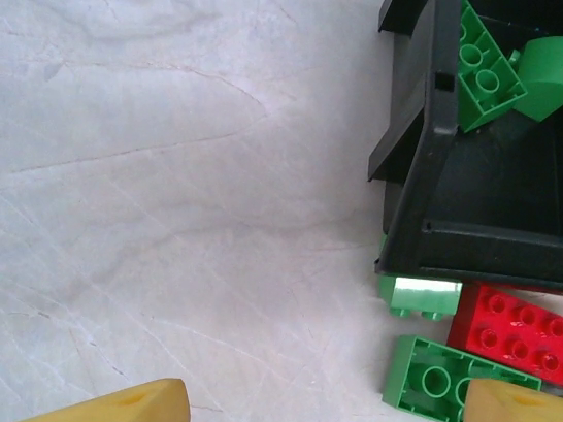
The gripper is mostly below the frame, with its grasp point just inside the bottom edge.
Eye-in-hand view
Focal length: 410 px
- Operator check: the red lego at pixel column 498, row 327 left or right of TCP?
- right
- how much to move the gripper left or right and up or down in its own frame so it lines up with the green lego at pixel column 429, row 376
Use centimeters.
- 4.7 cm right, 5.9 cm down
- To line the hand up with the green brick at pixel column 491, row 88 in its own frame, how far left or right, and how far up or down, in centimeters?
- 8.6 cm right, 5.6 cm up
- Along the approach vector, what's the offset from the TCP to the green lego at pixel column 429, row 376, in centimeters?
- 7.0 cm
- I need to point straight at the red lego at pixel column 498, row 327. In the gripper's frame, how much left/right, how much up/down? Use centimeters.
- 8.0 cm right, 4.2 cm down
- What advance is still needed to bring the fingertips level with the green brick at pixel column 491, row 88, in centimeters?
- 15.5 cm
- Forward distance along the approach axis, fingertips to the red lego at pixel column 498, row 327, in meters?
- 0.083 m
